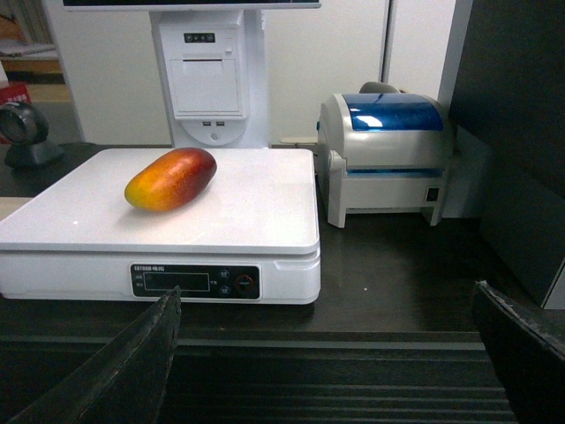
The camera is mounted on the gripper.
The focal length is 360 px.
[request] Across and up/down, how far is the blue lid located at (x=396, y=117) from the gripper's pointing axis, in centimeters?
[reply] right by 13.0 cm, down by 5.3 cm
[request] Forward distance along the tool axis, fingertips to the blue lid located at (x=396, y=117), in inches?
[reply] roughly 16.3 in
